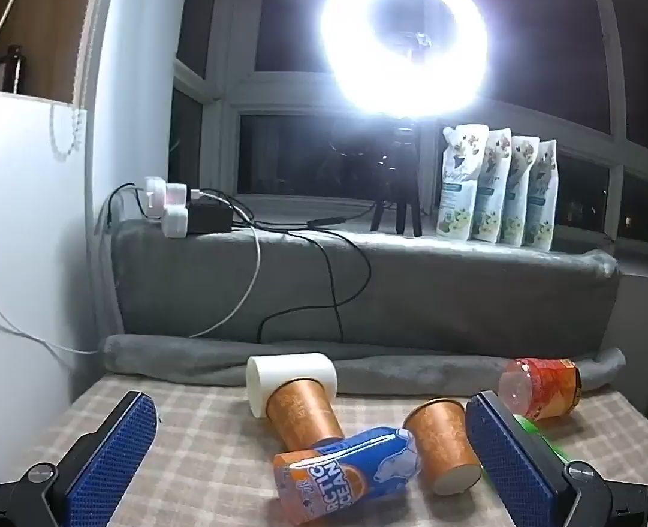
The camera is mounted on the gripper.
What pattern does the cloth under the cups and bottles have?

Plaid

Distance from camera to the spot at (x=348, y=473): does it exceed 42 cm?

nope

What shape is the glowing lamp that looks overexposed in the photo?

Ring

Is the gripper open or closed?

Open

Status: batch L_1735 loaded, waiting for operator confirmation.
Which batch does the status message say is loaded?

L_1735

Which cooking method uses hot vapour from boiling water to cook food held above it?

Steaming

How far apart, point to point, are point (x=507, y=517) and the spot at (x=348, y=473)?

approx. 16.9 cm

